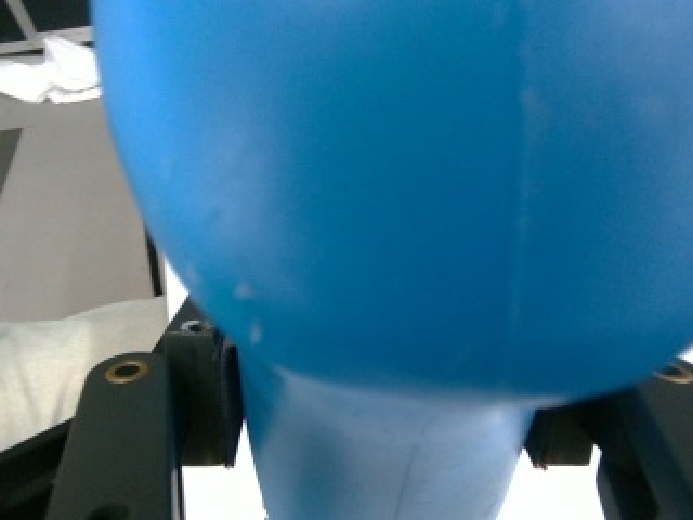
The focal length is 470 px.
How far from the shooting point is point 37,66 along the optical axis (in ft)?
4.972

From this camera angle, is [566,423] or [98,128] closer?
[566,423]

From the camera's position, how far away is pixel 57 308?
103.3 cm

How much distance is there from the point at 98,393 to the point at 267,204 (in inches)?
1.67

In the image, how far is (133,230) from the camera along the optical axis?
1.179m

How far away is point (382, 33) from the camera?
0.037m

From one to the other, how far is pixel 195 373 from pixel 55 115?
1758 mm

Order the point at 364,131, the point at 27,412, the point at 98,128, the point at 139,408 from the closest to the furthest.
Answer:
the point at 364,131
the point at 139,408
the point at 27,412
the point at 98,128

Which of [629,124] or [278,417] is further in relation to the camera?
[278,417]

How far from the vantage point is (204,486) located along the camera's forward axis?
248 mm

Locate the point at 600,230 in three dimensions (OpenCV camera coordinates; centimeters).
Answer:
(2.3, -0.3, 4.3)

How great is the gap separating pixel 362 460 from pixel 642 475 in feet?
0.122

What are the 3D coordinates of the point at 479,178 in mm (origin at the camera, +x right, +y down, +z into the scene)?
(11, -7, 40)

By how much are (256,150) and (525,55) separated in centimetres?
2.3

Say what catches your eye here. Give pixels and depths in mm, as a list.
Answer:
- blue bottle [449,196]: 40 mm

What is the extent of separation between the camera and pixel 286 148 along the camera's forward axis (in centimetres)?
4.0

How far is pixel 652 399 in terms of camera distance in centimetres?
6.6

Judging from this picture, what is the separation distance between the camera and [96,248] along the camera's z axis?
1143mm
